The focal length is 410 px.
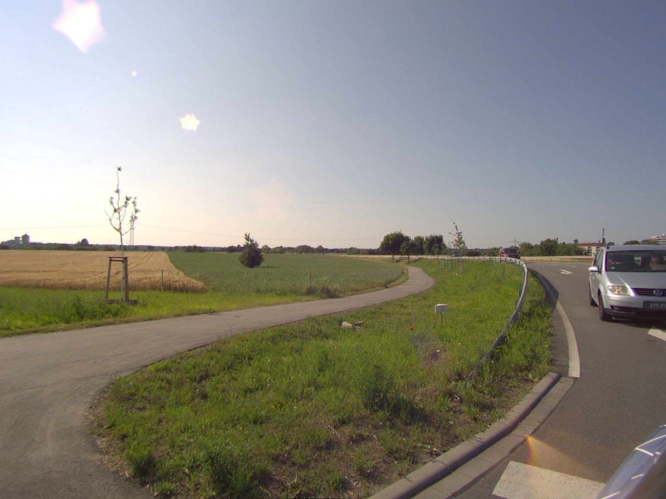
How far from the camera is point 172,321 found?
35.7 ft

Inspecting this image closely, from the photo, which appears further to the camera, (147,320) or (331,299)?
(331,299)

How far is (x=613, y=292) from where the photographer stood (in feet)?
28.8

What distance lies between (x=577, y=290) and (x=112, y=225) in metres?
17.2

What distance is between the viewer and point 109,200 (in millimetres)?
15178

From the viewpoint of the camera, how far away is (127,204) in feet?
50.8

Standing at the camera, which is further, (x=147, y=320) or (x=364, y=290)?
(x=364, y=290)

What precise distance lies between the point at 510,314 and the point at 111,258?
44.8ft

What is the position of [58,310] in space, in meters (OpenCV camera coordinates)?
(-7.32, 1.54, 10.71)

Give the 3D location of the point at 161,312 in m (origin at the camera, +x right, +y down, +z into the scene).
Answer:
(-5.29, 1.86, 12.52)

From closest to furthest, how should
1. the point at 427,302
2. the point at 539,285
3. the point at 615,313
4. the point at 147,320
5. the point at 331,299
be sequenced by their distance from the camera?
the point at 615,313, the point at 147,320, the point at 539,285, the point at 427,302, the point at 331,299

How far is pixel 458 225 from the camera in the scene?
49814 mm

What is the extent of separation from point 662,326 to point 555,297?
4.89 m

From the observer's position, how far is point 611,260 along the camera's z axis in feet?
36.7

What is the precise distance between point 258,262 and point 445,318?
70.3m

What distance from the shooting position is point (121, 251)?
15192mm

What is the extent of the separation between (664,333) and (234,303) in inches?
503

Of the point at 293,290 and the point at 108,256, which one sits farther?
the point at 293,290

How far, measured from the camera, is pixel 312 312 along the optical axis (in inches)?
528

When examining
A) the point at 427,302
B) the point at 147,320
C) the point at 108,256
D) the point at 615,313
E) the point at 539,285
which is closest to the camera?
the point at 615,313

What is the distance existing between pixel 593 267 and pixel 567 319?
1.75 m

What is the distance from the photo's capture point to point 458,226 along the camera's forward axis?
4983cm

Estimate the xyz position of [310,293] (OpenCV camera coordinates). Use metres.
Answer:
(-1.24, 2.23, 21.92)
